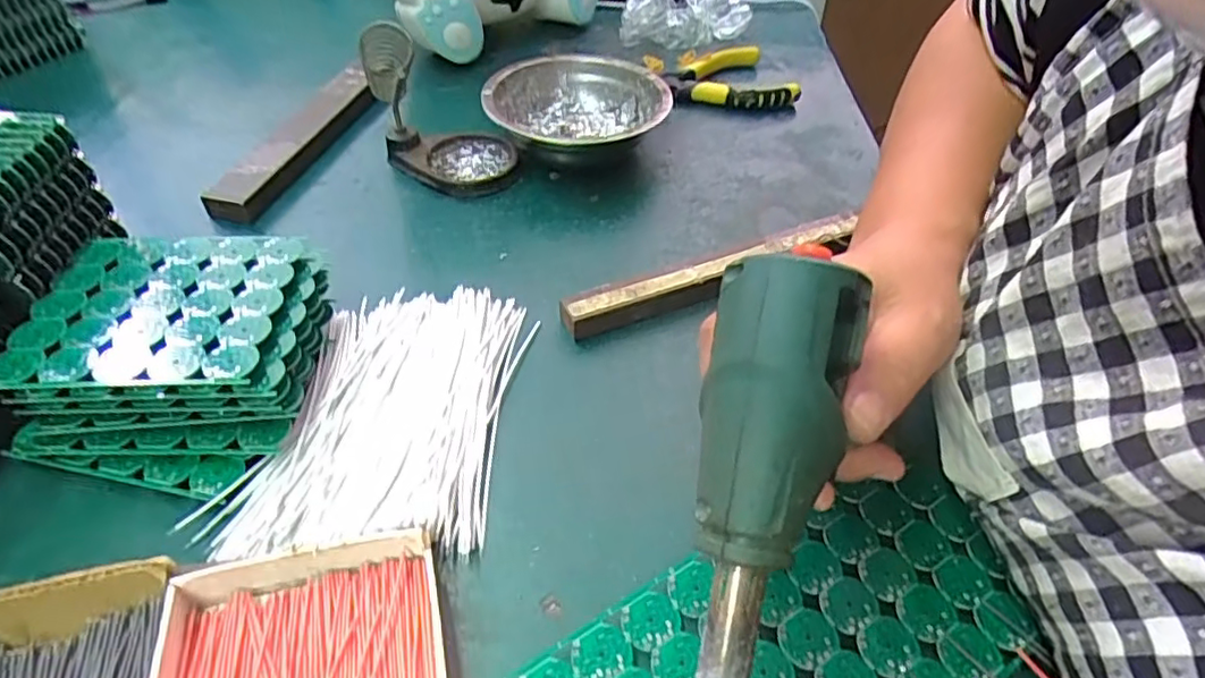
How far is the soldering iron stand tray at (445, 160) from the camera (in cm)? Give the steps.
Edges: (388, 161), (520, 161)
Physical span ~ 8.8 cm
Apparent span = 520 - 388 = 132 px
Focal length ~ 680 px
Distance = focal length * physical span / apparent span = 680 * 8.8 / 132 = 45.3 cm
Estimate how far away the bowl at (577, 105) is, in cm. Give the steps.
Edges: (485, 114), (671, 92)
Physical span ~ 13.0 cm
Apparent span = sqrt((671 - 485)**2 + (114 - 92)**2) = 187 px
Distance = focal length * physical span / apparent span = 680 * 13.0 / 187 = 47.3 cm
